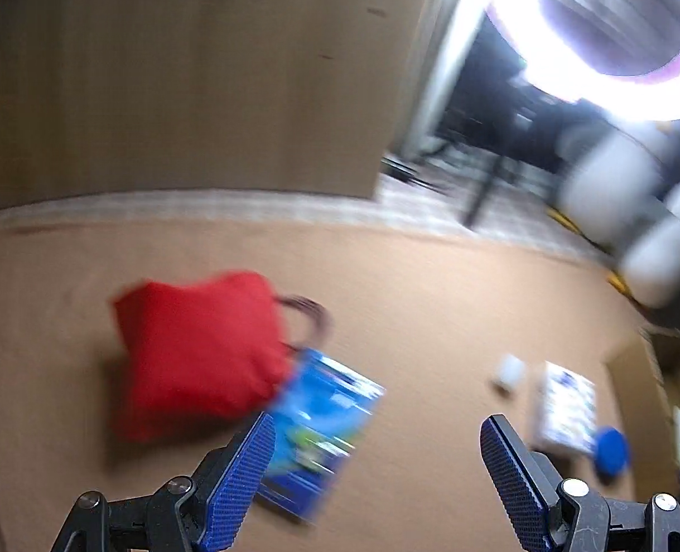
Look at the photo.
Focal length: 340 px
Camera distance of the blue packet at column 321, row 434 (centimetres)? approx. 20.5 cm
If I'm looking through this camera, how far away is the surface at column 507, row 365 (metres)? approx. 0.257 m
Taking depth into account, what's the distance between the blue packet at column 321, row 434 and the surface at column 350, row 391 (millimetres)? approx. 38 mm
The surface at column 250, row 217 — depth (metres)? approx. 0.331 m
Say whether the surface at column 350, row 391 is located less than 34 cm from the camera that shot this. yes
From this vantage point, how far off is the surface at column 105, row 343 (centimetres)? approx. 21.9 cm
